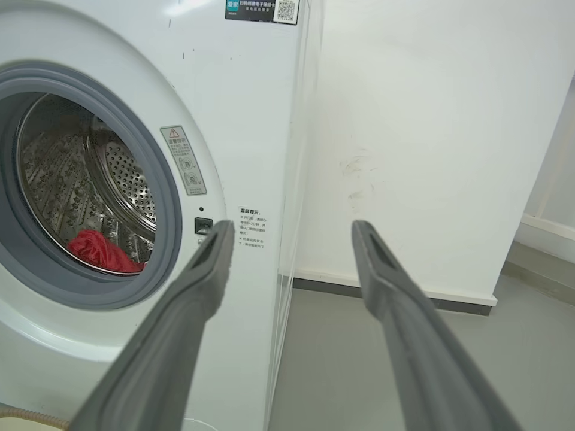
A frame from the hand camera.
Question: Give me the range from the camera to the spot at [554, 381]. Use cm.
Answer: Approximately 76.1 centimetres.

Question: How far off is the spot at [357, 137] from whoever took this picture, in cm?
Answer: Approximately 87.4 centimetres.

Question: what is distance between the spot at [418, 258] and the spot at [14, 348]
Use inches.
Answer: Approximately 40.2 inches.

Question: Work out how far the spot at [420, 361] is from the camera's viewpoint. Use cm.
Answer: Approximately 6.5 centimetres.

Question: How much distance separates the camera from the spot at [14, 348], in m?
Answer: Approximately 0.485 metres.

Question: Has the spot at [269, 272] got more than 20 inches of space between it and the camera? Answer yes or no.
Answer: No.

